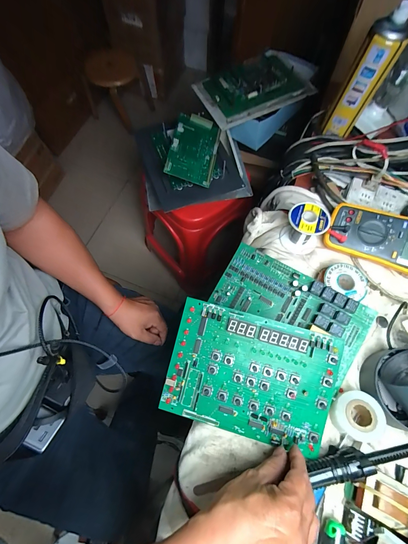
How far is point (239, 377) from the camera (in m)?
0.338
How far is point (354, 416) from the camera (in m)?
0.327
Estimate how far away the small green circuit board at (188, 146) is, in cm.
66.1
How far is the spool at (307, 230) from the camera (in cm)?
43.8
